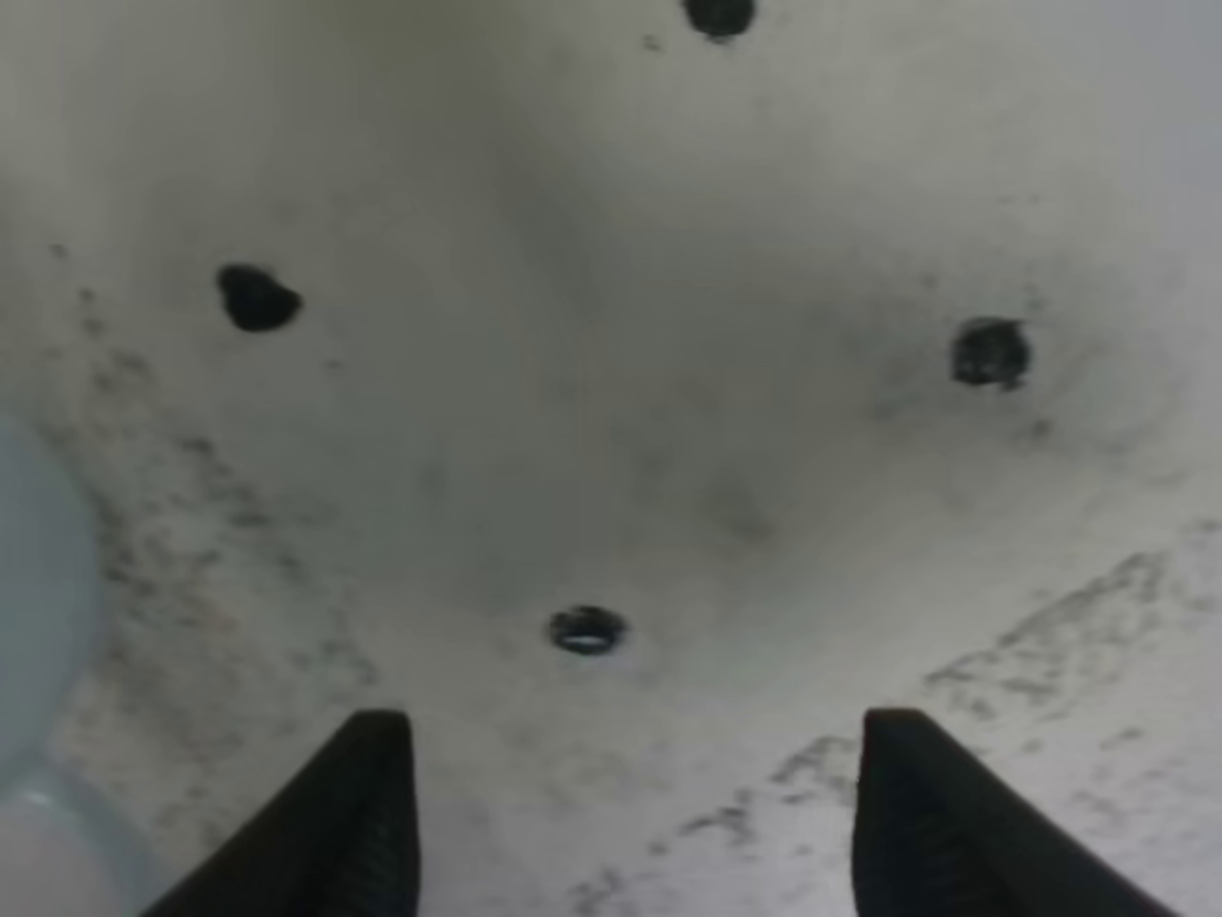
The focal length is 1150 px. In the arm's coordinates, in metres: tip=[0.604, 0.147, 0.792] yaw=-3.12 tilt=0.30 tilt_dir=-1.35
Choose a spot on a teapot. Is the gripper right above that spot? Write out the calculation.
Teapot: pixel (35, 612)
Where the gripper would land: (662, 638)
Error right in the image ≈ -0.093 m
Error up in the image ≈ 0.004 m
Image right, in the arm's axes = (cos(yaw), sin(yaw)) = (cos(-3.12), sin(-3.12)) = (-1.000, -0.022)
Image up, in the arm's axes = (-sin(yaw), cos(yaw)) = (0.022, -1.000)
Move = error right * image right + error up * image up = -0.093 * (-1.000, -0.022) + 0.004 * (0.022, -1.000) = (0.093, -0.002) m
Target = tip + move = (0.604, 0.147) + (0.093, -0.002) = (0.697, 0.145) m
Length of the move = sqrt(0.093^2 + (-0.002)^2) = 0.093 m
Lined up (within 0.02 m)? 0.093 >= 0.02, so no
